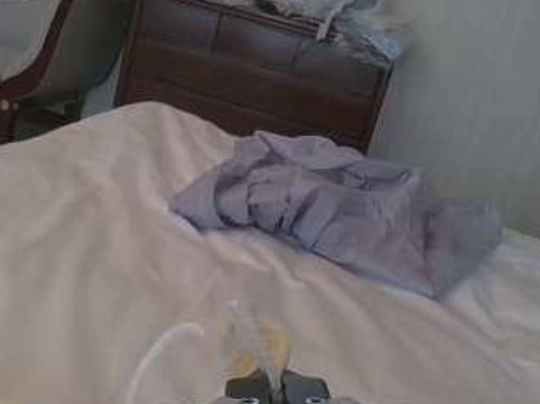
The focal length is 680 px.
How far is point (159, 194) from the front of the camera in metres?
1.002

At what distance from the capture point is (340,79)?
289.3cm

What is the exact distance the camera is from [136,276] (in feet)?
2.292

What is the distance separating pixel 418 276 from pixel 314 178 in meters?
0.199

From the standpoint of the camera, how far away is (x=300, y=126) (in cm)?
296.7

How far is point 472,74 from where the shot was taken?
10.706 feet

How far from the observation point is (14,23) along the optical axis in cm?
337.7

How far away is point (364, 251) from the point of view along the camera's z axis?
939 mm

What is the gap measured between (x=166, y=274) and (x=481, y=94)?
284.0cm

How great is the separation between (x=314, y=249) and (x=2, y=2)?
2.998 metres

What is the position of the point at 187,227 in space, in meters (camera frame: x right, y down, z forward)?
(-0.110, 0.034, 0.903)

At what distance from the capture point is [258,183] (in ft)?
3.146

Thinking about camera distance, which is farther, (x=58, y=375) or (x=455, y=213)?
(x=455, y=213)

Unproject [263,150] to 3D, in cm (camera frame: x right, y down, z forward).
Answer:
(-1.0, -8.2, 110.0)

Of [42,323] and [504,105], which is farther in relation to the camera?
[504,105]

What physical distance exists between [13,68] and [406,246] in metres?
2.387

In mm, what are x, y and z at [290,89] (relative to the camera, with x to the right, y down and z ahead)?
(83, -477, 2936)

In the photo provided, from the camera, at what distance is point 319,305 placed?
2.517 ft

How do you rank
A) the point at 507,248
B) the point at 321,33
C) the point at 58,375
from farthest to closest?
1. the point at 321,33
2. the point at 507,248
3. the point at 58,375

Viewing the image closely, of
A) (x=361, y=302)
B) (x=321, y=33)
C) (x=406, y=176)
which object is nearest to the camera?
(x=361, y=302)

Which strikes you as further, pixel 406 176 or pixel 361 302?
pixel 406 176

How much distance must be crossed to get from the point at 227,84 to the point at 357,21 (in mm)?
605

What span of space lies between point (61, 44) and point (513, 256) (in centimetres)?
219.6
